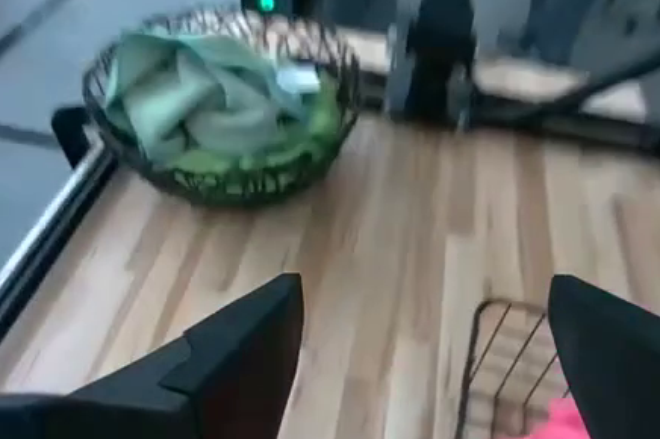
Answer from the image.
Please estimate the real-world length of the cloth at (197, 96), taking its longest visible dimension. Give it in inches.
About 7.3 inches.
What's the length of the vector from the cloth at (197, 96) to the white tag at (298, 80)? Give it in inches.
About 4.2 inches.
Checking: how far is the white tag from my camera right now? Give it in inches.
About 21.0 inches.
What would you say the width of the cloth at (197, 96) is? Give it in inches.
About 4.7 inches.
